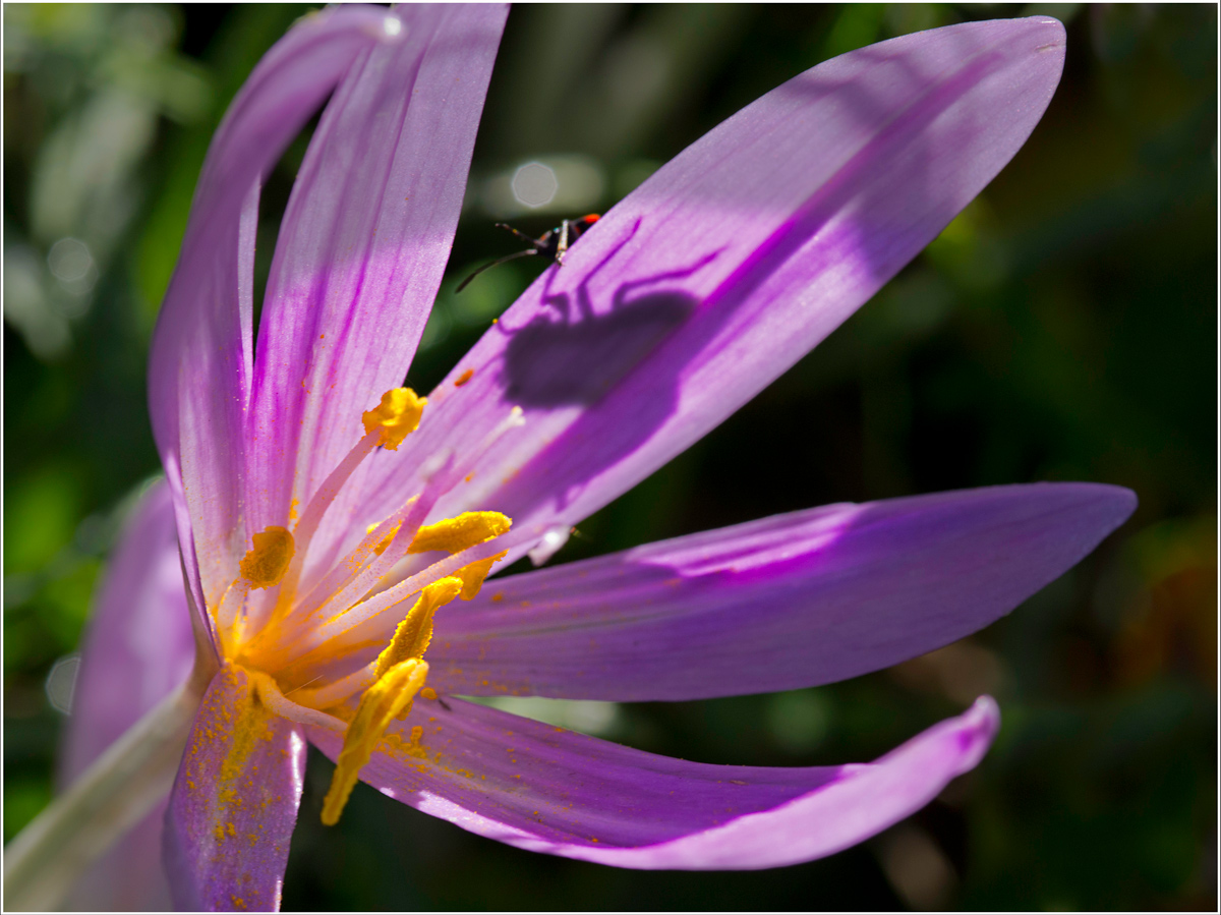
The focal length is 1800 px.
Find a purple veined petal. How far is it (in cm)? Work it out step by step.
Position in the image: (729, 268)
Endpoints: (362, 517), (1056, 23)
Size in the image = √((1056 − 362)² + (517 − 23)²) = 852 px
True size ≈ 4.1 cm
Distance = focal length × true size ÷ size in the image = 1800 × 4.1 ÷ 852 = 8.7 cm
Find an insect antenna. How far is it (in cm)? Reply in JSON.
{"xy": [493, 264], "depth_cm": 9.1}
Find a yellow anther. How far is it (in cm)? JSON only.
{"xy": [370, 730], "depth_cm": 7.9}
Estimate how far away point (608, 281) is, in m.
0.09
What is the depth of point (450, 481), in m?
0.09
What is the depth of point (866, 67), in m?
0.08
